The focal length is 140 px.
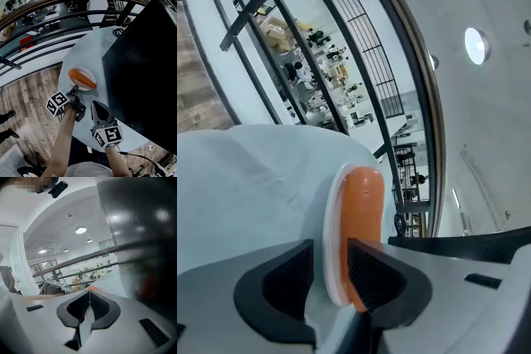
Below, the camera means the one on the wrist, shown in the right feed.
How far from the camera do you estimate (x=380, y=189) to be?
0.15 metres

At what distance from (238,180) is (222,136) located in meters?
0.03

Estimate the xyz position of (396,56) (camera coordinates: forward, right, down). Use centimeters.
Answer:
(352.7, 152.2, -386.9)

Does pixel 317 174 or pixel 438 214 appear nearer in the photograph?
pixel 317 174

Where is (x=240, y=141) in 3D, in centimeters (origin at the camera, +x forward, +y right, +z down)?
(6.4, -6.8, -2.2)

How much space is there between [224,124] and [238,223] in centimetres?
83.5

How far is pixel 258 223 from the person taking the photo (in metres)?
0.07

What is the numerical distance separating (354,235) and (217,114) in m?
0.89

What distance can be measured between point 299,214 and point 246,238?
45 mm

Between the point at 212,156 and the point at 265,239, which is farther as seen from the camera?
the point at 265,239

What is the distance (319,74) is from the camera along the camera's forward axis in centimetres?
45.0

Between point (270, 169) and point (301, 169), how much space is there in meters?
0.03

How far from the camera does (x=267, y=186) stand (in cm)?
7.9

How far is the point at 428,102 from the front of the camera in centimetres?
41.5

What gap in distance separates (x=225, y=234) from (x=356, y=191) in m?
0.11

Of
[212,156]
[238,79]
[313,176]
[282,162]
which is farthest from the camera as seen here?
[238,79]

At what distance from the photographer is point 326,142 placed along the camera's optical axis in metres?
0.15

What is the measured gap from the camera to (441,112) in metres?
0.43

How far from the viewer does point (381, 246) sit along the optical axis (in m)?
0.09

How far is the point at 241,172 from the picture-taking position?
0.06m

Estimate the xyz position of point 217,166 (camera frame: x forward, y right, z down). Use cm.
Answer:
(5.0, -7.2, -0.5)

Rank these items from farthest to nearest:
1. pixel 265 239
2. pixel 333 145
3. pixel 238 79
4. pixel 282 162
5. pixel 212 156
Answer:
pixel 238 79
pixel 333 145
pixel 282 162
pixel 265 239
pixel 212 156

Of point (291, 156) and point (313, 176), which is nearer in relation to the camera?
point (291, 156)
